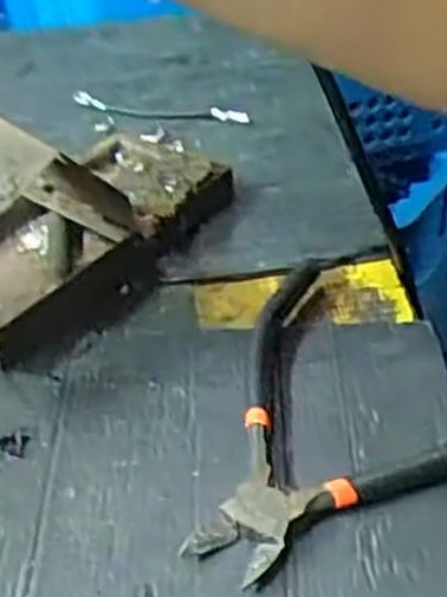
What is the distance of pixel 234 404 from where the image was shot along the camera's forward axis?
0.345m

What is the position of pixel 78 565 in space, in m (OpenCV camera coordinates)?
(-0.046, 0.084, 0.289)

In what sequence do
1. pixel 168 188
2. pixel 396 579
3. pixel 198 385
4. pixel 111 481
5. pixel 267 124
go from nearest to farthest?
1. pixel 396 579
2. pixel 111 481
3. pixel 198 385
4. pixel 168 188
5. pixel 267 124

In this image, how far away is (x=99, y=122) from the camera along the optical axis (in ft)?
1.766

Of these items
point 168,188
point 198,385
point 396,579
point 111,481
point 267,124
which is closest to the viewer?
point 396,579

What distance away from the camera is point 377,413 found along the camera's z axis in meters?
0.343

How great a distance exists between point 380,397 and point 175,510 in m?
0.093

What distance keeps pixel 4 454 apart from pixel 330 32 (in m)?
0.179

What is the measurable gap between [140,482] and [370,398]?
9.4 centimetres

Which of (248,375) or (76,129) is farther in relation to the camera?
(76,129)

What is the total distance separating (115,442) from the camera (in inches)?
13.16

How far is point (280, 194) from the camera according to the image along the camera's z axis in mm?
471

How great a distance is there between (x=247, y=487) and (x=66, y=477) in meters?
0.065

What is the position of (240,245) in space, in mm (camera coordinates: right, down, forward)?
(8, -24, 435)

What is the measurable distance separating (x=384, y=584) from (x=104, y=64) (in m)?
0.393

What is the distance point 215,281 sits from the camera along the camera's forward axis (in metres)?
0.418

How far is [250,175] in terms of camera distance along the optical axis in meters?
0.485

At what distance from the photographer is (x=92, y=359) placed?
372 mm

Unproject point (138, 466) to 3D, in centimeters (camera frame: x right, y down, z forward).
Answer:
(-3.0, 5.9, 32.4)

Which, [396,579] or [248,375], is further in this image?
[248,375]

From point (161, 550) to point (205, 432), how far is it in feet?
0.183

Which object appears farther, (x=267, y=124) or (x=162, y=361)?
(x=267, y=124)

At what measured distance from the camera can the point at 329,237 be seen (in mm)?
435
